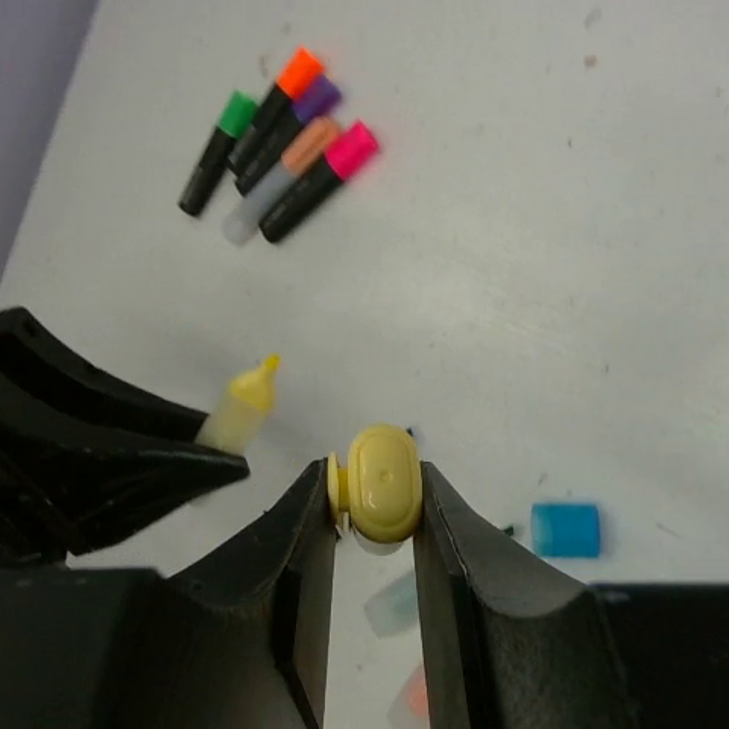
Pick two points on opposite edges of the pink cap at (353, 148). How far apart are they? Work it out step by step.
Actual size ≈ 3.4 cm
Edges: (333, 168), (370, 132)
Size in pixels = √((370 − 333)² + (168 − 132)²) = 52 px
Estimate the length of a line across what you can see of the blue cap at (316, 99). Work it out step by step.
Actual size ≈ 3.4 cm
Edges: (298, 118), (332, 84)
Size in pixels = √((332 − 298)² + (118 − 84)²) = 48 px
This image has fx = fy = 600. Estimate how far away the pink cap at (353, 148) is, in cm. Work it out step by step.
Distance = focal length × actual size ÷ size in pixels = 600 × 3.4 ÷ 52 = 39.2 cm
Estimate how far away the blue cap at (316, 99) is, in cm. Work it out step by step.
Distance = focal length × actual size ÷ size in pixels = 600 × 3.4 ÷ 48 = 42.5 cm
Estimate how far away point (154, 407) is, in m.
0.279
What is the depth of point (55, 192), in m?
0.630
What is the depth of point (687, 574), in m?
0.272
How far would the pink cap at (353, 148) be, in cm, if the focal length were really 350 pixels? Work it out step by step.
Distance = focal length × actual size ÷ size in pixels = 350 × 3.4 ÷ 52 = 22.9 cm
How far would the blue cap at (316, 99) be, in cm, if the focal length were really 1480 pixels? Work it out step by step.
Distance = focal length × actual size ÷ size in pixels = 1480 × 3.4 ÷ 48 = 104.8 cm
